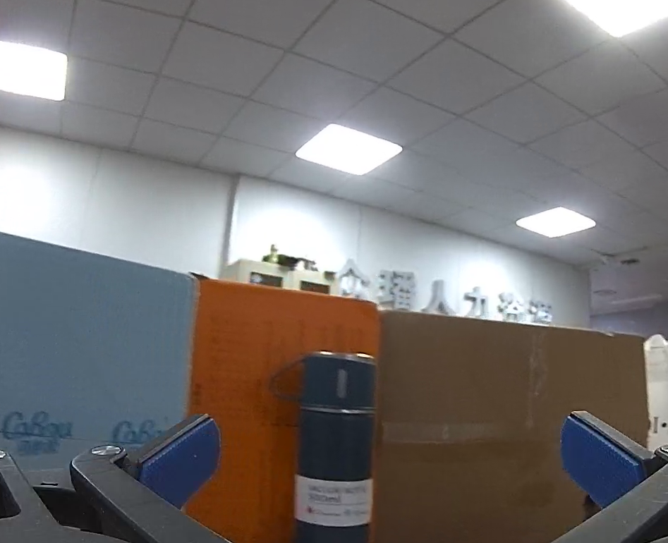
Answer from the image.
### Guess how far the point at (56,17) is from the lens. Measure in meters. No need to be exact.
2.39 m.

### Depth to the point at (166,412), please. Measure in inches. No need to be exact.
It's roughly 15 in from the lens.

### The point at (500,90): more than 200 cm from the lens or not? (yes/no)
Yes.

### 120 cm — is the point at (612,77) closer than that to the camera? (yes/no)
No.

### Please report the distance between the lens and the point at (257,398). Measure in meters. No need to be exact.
It's roughly 0.48 m from the lens.

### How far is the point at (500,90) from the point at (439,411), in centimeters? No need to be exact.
~280 cm

